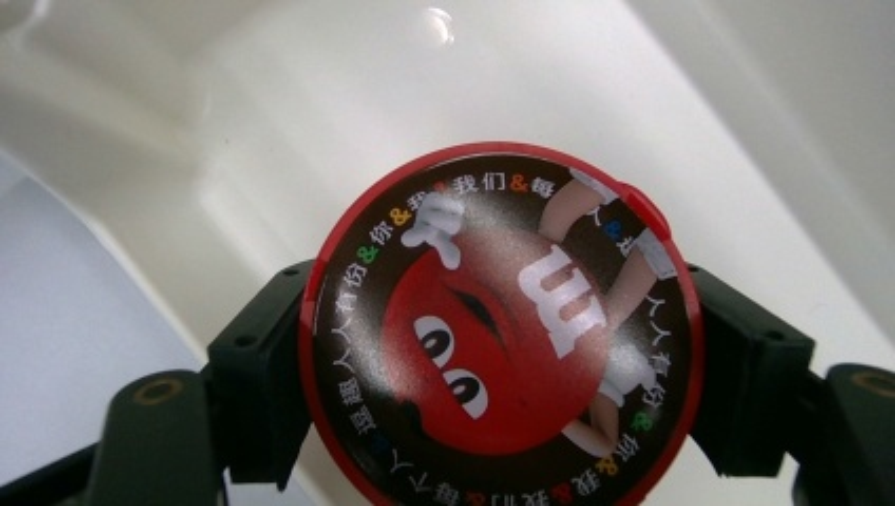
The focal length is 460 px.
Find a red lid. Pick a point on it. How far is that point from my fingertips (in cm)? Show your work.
Where the fingertips would meet: at (482, 279), depth ~ 11.2 cm
Red lid: at (501, 332), depth ~ 7.4 cm
Forward = object depth - fingertip depth = 7.4 - 11.2 = -3.8 cm
Right of the fingertips ~ 0.0 cm
Down from the fingertips ~ 0.6 cm
Straight-line distance = sqrt(forward**2 + right**2 + down**2) = sqrt((-3.8)**2 + 0.0**2 + 0.6**2) = 3.8 cm
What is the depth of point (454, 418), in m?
0.074
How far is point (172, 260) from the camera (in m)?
0.132
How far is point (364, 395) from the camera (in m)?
0.074
